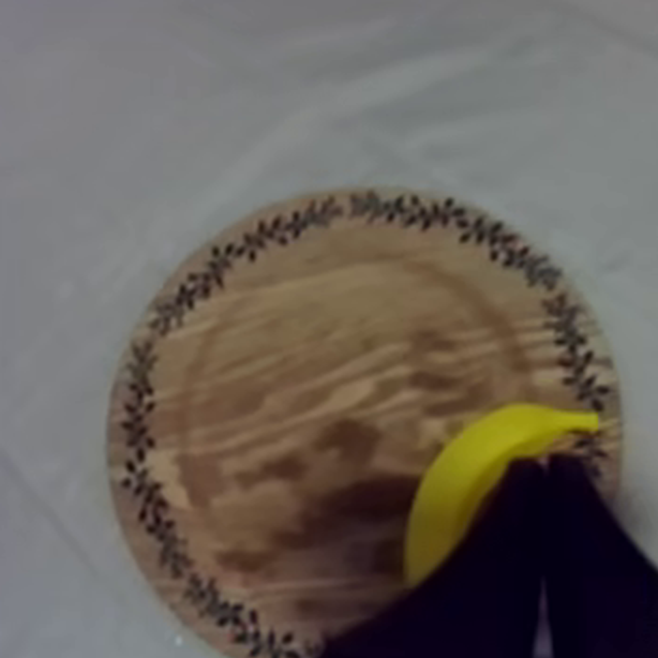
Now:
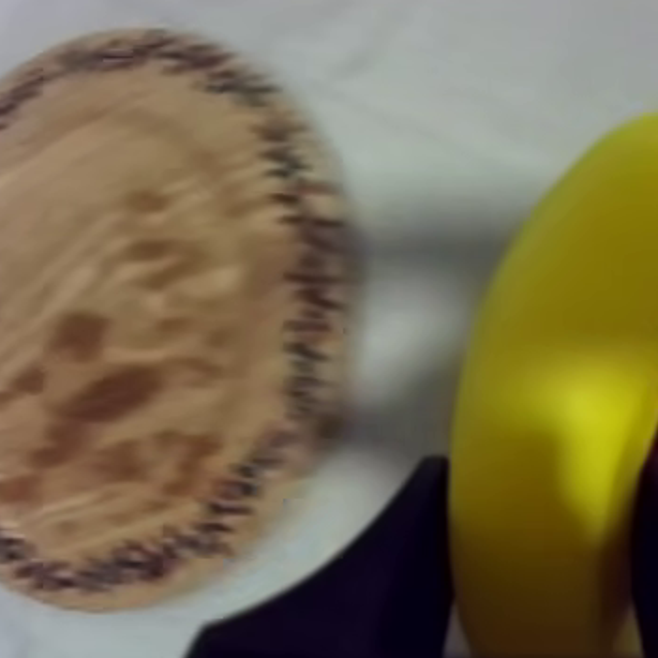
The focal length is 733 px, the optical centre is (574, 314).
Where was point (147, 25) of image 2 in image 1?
[438, 192]
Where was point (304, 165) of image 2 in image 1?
[585, 340]
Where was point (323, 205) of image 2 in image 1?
[600, 372]
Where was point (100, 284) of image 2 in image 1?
[378, 400]
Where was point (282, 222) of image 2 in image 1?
[563, 382]
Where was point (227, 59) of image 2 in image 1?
[516, 239]
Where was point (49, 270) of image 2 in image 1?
[324, 378]
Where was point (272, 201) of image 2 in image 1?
[556, 364]
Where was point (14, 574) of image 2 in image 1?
[227, 638]
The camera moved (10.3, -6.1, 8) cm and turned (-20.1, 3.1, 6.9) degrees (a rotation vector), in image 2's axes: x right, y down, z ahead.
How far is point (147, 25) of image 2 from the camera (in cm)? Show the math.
In image 1: (438, 192)
Lens distortion: too large to triangulate
Depth by eye ≈ 32.6 cm
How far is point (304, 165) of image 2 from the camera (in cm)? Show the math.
In image 1: (585, 340)
Lens distortion: too large to triangulate
Depth by eye ≈ 32.1 cm
